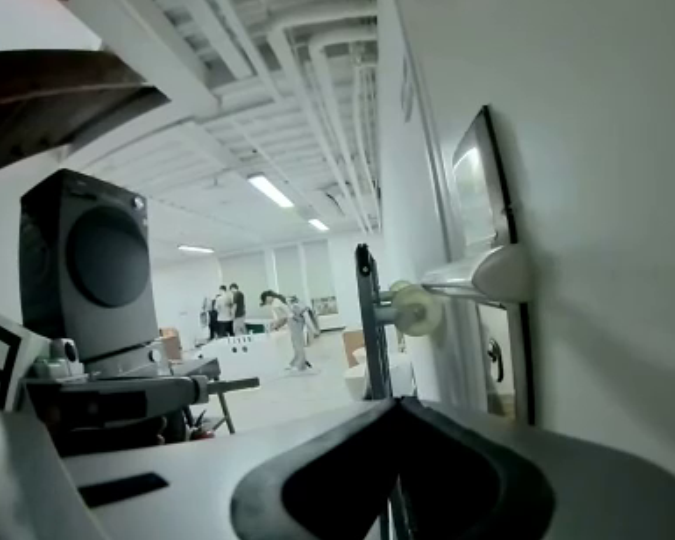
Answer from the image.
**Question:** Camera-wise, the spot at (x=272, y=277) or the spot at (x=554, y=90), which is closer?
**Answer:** spot at (x=554, y=90)

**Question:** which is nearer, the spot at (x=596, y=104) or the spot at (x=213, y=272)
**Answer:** spot at (x=596, y=104)

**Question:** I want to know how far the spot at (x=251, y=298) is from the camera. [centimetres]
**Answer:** 439

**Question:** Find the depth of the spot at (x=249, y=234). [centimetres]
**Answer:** 435

